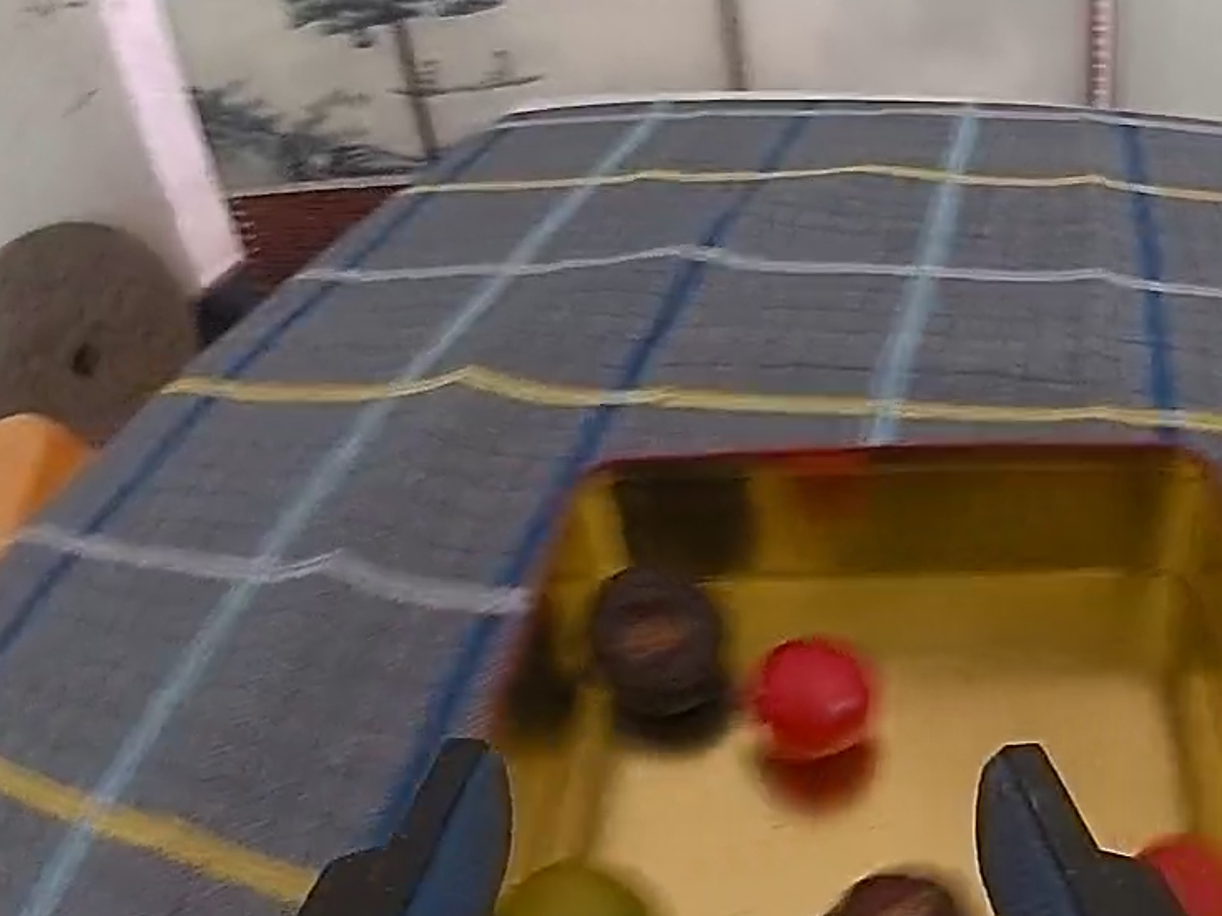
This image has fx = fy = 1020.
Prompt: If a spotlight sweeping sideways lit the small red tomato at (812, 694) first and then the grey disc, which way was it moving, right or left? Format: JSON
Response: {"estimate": "left"}

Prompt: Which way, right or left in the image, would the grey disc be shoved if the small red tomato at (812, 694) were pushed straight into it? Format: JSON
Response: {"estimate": "left"}

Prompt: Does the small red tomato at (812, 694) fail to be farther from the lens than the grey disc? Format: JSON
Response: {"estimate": "yes"}

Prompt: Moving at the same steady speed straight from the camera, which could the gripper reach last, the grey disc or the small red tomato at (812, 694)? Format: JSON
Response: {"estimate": "the grey disc"}

